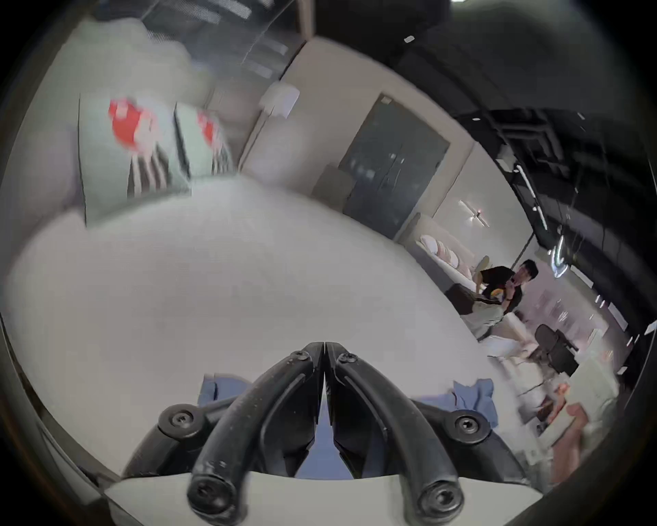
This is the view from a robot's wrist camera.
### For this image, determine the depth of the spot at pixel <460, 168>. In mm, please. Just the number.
2687

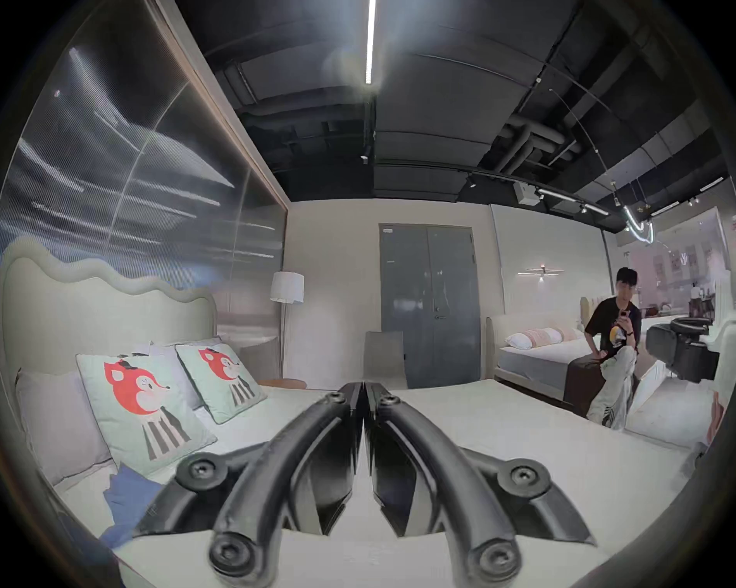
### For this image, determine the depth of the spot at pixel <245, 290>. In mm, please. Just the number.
1942

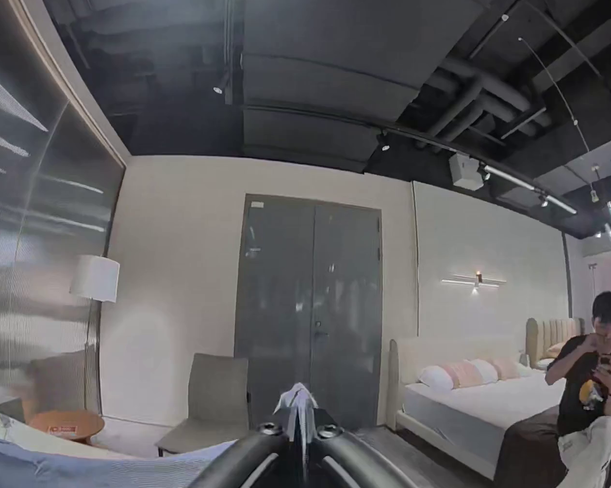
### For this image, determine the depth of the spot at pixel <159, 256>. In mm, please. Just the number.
2399

